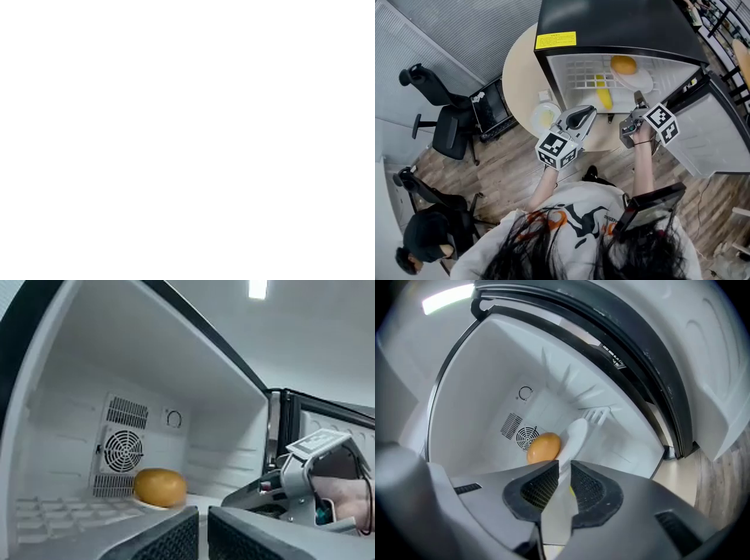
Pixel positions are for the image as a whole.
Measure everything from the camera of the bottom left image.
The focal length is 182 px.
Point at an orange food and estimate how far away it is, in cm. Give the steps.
Pixel: (160, 486)
Endpoints: (133, 488), (186, 488)
Size in pixels = 186 − 133 = 53 px
Physical size ≈ 8.2 cm
Depth = focal length × physical size ÷ size in pixels = 182 × 8.2 ÷ 53 = 28.2 cm
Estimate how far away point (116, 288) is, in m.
0.12
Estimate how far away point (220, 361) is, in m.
0.23
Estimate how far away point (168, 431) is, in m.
0.41
